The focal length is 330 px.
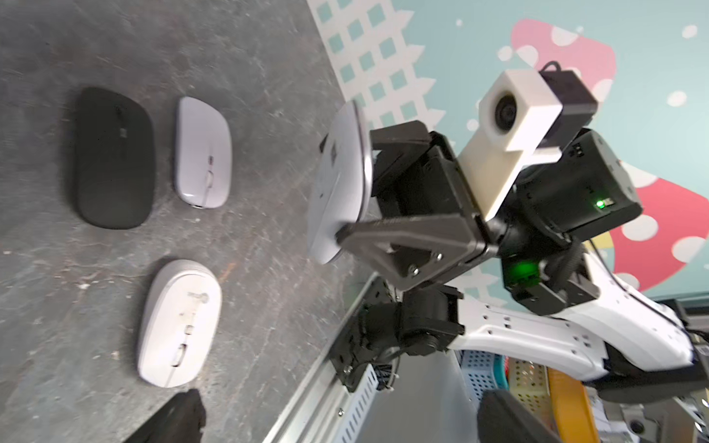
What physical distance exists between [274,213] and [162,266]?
0.516ft

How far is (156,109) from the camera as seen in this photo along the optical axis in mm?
311

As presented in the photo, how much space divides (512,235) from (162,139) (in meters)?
0.33

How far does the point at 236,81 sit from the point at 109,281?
0.27m

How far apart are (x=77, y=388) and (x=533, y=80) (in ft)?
1.11

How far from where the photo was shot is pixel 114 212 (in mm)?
246

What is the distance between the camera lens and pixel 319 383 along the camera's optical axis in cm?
41.2

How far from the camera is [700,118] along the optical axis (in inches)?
20.50

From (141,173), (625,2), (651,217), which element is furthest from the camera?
(651,217)

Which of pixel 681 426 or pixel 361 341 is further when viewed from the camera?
pixel 681 426

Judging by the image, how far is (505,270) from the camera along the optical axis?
1.033 feet

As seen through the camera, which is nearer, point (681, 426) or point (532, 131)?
point (532, 131)

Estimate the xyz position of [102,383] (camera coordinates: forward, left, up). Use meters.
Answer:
(0.226, 0.185, -0.111)

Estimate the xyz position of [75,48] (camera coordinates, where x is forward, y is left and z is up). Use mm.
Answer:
(262, 234, 136)

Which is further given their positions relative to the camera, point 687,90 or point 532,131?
point 687,90

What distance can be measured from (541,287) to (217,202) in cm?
31.6

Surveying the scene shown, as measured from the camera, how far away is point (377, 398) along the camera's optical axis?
0.51 m

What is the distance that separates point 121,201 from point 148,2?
0.704ft

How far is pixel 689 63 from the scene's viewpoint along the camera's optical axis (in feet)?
1.65

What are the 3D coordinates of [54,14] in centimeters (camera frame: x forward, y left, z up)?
(25.4, 24.5, 15.8)

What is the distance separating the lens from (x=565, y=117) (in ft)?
0.56

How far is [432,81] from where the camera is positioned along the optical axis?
2.129 feet

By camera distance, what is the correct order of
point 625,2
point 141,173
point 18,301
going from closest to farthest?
point 18,301 → point 141,173 → point 625,2
